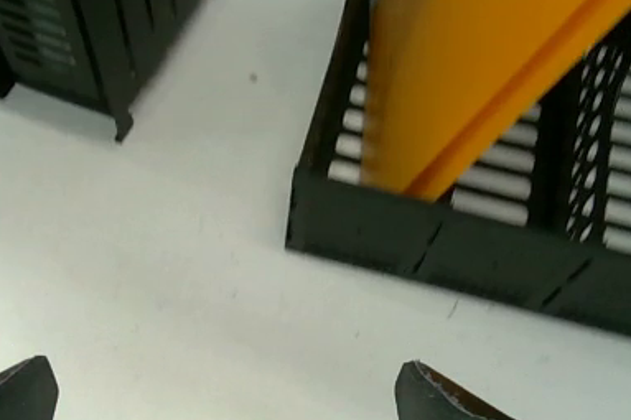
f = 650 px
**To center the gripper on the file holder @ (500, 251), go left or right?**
right

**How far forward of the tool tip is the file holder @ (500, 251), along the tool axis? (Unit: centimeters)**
17cm

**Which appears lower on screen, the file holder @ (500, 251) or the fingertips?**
the fingertips

